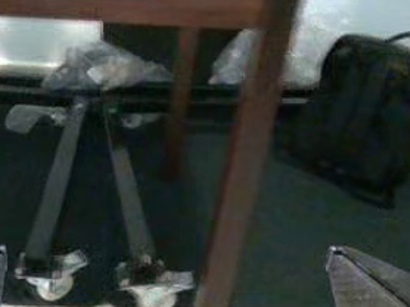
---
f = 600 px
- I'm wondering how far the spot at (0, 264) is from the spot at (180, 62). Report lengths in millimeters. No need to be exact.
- 1206 millimeters
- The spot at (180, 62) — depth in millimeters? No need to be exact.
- 1291 millimeters
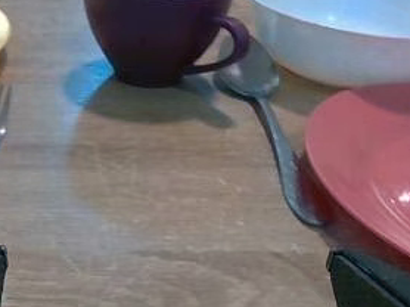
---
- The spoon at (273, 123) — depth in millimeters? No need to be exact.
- 356 millimeters
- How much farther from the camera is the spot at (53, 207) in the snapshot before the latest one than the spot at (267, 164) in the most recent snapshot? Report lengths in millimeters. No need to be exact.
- 736 millimeters
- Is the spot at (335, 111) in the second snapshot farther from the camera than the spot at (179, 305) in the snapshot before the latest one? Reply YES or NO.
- NO
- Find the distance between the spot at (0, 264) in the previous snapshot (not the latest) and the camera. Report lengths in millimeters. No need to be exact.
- 105 millimeters
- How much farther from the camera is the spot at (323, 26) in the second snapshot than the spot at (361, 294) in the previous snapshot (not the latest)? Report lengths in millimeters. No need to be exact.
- 272 millimeters
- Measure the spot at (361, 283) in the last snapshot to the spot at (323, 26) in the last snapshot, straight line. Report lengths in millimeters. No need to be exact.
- 297 millimeters
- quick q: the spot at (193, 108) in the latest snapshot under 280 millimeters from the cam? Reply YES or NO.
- NO
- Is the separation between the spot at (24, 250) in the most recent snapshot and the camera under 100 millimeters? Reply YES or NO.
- NO
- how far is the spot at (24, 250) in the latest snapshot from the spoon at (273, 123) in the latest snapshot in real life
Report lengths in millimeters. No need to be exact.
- 174 millimeters
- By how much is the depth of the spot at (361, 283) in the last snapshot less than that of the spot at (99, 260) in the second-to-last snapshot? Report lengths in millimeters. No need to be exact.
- 1043 millimeters
